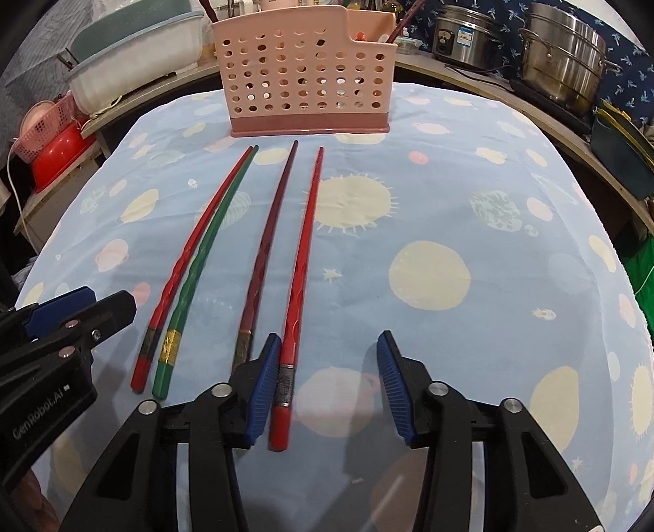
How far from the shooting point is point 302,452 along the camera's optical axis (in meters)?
0.092

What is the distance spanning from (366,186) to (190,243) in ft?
0.453

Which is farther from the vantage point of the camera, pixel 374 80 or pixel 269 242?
pixel 374 80

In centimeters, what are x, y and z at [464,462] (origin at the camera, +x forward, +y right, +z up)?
(4.3, 3.4, -4.7)

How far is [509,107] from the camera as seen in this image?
0.331 meters

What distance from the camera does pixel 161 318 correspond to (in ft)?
0.426

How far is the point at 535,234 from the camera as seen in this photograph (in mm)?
157

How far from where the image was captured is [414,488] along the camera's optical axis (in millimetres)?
77

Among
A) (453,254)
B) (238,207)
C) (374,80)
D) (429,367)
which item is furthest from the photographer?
(374,80)

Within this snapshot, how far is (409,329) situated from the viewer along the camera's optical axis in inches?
4.96

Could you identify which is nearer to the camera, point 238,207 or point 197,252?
point 197,252

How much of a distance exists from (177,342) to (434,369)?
0.446ft

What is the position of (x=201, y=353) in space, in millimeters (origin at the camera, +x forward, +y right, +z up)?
(121, -67, -46)

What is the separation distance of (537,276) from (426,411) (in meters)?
0.135

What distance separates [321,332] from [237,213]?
0.112 m

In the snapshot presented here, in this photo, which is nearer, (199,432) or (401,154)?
(199,432)

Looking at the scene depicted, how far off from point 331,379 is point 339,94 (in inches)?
10.10

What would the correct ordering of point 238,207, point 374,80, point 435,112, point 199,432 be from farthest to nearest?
point 435,112
point 374,80
point 238,207
point 199,432

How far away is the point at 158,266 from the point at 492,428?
20.6cm

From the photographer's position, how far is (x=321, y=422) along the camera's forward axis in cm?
10.1

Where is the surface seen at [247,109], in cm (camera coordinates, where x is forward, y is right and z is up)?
(24.2, -8.8, 17.3)

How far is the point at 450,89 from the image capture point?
50.1 centimetres

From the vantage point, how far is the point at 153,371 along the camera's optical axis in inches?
4.48
